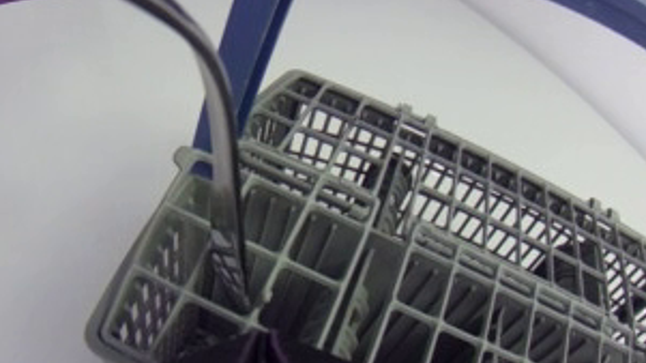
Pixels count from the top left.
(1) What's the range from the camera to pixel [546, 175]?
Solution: The camera is 44.2 centimeters from pixel [546, 175].
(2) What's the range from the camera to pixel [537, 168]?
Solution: The camera is 44.4 centimeters from pixel [537, 168].
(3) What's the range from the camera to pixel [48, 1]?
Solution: The camera is 44.8 centimeters from pixel [48, 1].
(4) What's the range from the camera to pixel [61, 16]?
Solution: The camera is 42.9 centimeters from pixel [61, 16].
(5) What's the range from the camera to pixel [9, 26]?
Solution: The camera is 39.7 centimeters from pixel [9, 26].
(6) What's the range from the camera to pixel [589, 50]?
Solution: The camera is 61.0 centimeters from pixel [589, 50].
